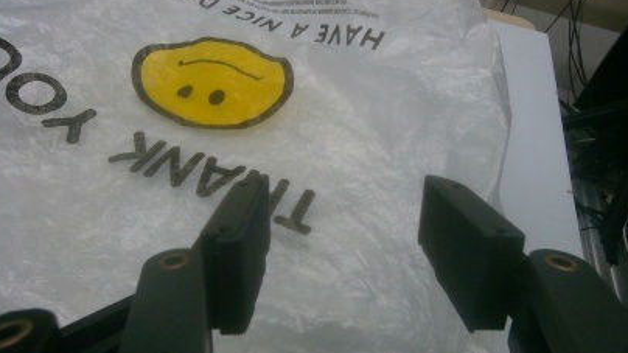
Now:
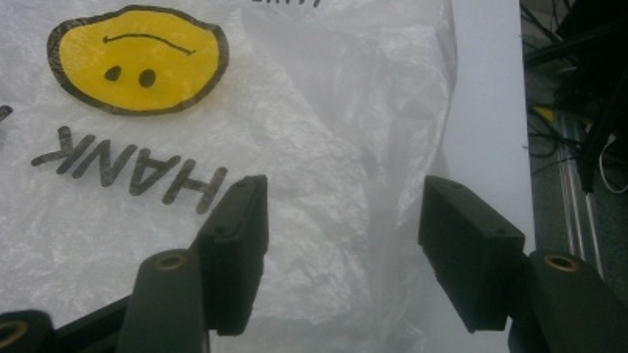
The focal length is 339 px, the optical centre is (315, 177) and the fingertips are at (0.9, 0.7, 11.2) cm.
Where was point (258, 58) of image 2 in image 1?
[321, 87]
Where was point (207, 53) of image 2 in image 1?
[273, 80]
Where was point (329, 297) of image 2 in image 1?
[388, 308]
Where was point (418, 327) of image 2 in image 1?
[482, 347]
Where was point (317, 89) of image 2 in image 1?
[377, 117]
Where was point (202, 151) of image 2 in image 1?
[266, 164]
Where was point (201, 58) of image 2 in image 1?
[267, 84]
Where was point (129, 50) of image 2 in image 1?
[202, 73]
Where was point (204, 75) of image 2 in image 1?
[269, 98]
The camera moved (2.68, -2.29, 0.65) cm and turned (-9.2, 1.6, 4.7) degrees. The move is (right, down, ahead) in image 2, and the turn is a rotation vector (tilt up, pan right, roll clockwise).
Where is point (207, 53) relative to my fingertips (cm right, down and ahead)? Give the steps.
Same point in image 1: (273, 80)
Lens distortion: small
Corrected for the turn = (273, 80) rotated by (9.2, -1.6, -4.7) degrees = (250, 22)
Shift in x = 250 - 207 = 43 px
Pixels from centre = 250 - 315 = -65 px
Depth = (focal length * move right - pixels from centre * move ahead) / shift = (339 * 2.68 - (-65) * 0.65) / 43 = (908.52 - (-42.25)) / 43 = 950.77 / 43 = 22.1 cm
Right of the camera = (x - centre x) * depth / focal length = (207 - 315) * 22.1 / 339 = -7.0 cm
Down from the camera = (y - centre y) * depth / focal length = (53 - 177) * 22.1 / 339 = -8.1 cm
From the fingertips = (right, down, depth) - fingertips = (-7.0, -8.1, 22.1) - (0.9, 0.7, 11.2) = (-7.9, -8.8, 10.9) cm
Would the fingertips close on that exact spot? no
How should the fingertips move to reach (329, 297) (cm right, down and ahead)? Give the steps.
Same point in image 1: (388, 308)
Lens distortion: small
Corrected for the turn = (388, 308) rotated by (9.2, -1.6, -4.7) degrees = (383, 243)
Shift in x = 383 - 329 = 54 px
Pixels from centre = 383 - 315 = 68 px
Depth = (focal length * move right - pixels from centre * move ahead) / shift = (339 * 2.68 - 68 * 0.65) / 54 = (908.52 - 44.2) / 54 = 864.32 / 54 = 16.0 cm
Right of the camera = (x - centre x) * depth / focal length = (329 - 315) * 16.0 / 339 = 0.7 cm
Down from the camera = (y - centre y) * depth / focal length = (297 - 177) * 16.0 / 339 = 5.7 cm
From the fingertips = (right, down, depth) - fingertips = (0.7, 5.7, 16.0) - (0.9, 0.7, 11.2) = (-0.2, 5.0, 4.8) cm
Would the fingertips close on that exact spot? no
